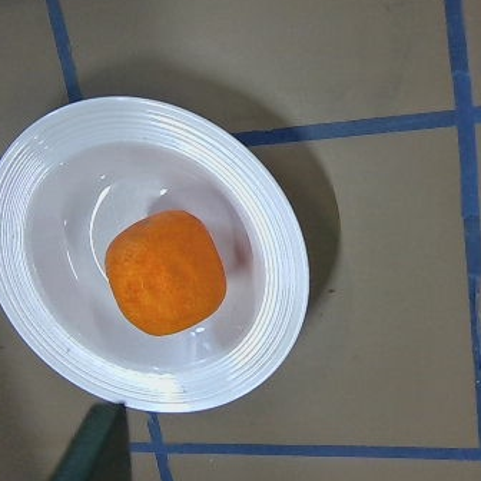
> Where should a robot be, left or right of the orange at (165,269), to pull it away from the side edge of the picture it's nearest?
right
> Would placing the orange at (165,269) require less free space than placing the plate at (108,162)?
yes
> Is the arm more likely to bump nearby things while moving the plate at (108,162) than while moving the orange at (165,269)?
yes
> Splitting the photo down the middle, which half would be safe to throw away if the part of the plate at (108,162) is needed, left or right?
right
